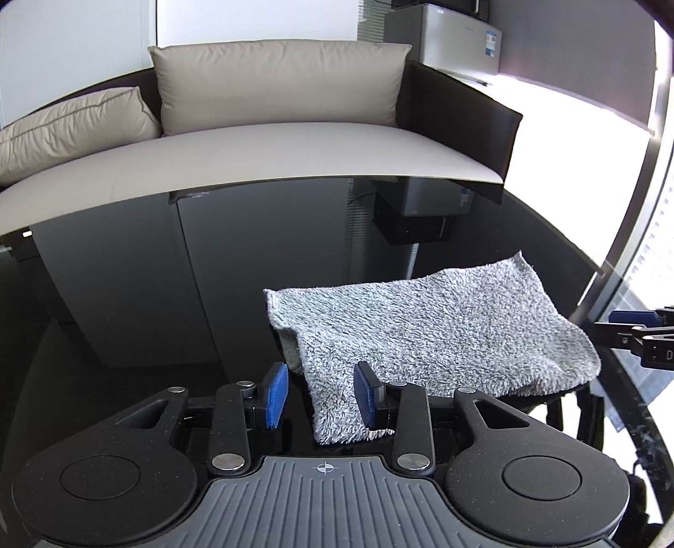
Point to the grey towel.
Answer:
(425, 329)

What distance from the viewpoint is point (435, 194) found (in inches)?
17.57

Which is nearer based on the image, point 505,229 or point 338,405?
point 338,405

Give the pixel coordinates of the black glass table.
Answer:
[168, 303]

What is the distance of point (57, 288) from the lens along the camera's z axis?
26.7cm

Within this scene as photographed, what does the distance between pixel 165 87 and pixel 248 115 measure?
353 mm

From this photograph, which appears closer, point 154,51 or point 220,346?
point 220,346

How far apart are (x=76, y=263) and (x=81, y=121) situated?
900mm

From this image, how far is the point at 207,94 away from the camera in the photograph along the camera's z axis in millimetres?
900

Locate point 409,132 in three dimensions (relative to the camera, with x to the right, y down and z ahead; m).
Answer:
(0.306, -0.592, 1.035)

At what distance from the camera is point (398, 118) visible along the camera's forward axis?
115.4cm

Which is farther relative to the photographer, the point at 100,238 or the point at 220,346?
the point at 100,238

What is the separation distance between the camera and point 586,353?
212 mm

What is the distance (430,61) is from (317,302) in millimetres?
1369

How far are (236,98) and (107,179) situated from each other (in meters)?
0.56

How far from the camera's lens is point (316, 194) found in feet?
1.38

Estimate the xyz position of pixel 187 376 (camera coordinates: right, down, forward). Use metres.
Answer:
(-0.098, 0.059, 0.202)

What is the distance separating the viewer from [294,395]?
7.63 inches

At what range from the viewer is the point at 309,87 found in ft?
3.12
